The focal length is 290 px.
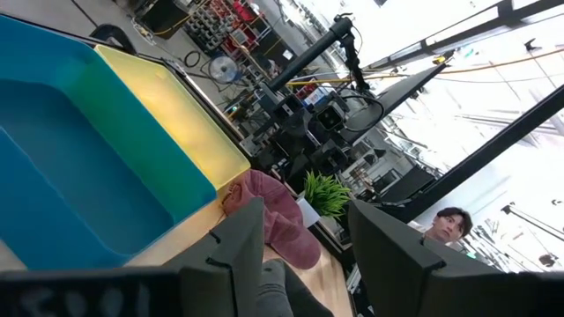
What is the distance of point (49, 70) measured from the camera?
35.7cm

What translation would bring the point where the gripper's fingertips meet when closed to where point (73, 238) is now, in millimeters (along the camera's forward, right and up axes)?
(96, -163, -37)

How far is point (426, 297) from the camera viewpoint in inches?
2.37

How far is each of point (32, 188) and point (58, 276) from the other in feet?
0.729

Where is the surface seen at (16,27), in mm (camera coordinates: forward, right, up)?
(284, -268, 134)

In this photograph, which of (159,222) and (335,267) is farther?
(335,267)

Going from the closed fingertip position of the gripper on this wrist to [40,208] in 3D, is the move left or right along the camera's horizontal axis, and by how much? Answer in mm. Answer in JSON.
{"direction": "left", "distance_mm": 185}

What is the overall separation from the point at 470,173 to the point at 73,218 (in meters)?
0.822

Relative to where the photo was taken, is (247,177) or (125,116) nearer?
(125,116)

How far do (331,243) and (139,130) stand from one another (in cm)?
66.7

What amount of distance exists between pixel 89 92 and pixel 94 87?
0.011 metres

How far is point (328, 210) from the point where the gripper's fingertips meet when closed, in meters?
0.692

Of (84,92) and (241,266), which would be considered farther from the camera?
(84,92)

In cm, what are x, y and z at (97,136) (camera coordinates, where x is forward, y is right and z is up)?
(38.9, -25.7, 3.5)

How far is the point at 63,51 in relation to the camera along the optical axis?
347 millimetres

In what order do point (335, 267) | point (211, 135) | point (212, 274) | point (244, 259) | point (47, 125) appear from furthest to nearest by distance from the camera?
point (335, 267) → point (211, 135) → point (47, 125) → point (244, 259) → point (212, 274)

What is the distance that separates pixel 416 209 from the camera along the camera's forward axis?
2.493 feet

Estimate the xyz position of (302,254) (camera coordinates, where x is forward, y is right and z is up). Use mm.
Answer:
(641, 41, -208)

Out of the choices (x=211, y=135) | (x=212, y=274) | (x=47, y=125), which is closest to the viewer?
(x=212, y=274)

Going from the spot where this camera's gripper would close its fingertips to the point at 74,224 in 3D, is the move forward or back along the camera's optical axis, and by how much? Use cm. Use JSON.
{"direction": "forward", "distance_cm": 9.4}

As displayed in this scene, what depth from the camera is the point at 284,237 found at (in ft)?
1.954

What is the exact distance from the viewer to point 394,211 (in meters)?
0.776

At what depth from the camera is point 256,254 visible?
8.8cm

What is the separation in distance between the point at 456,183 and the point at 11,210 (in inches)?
32.98

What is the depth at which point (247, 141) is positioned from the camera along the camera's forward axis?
2.852ft

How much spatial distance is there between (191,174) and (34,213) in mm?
189

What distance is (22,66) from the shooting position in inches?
12.86
